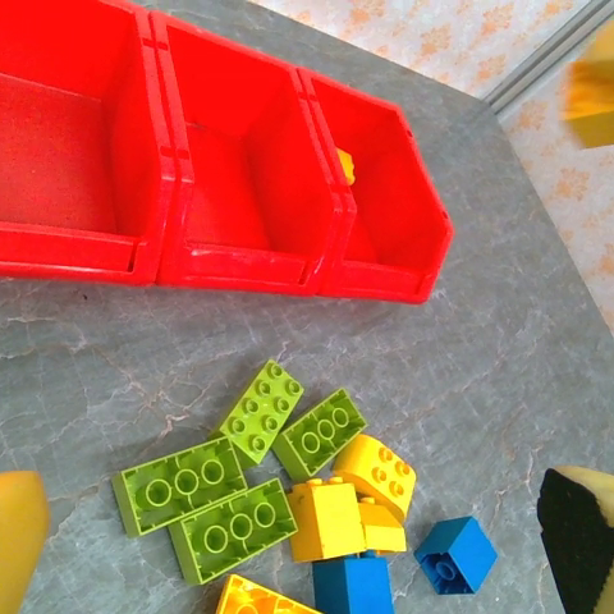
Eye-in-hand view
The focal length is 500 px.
<question>If the arm on the image's left takes whichever of the two is further left, which does it take, the blue brick at x=456, y=555 or the green lego at x=230, y=531?</question>
<answer>the green lego</answer>
<question>If a tool sweeps the green lego at x=230, y=531 rightward in the camera image, does the green lego at x=230, y=531 get closer to the blue brick at x=456, y=555?</question>
<answer>yes</answer>
<question>In a top-bottom mirrored copy of this photo, which side shows the three-bin red tray at x=91, y=140, left or right?</question>
<answer>left</answer>
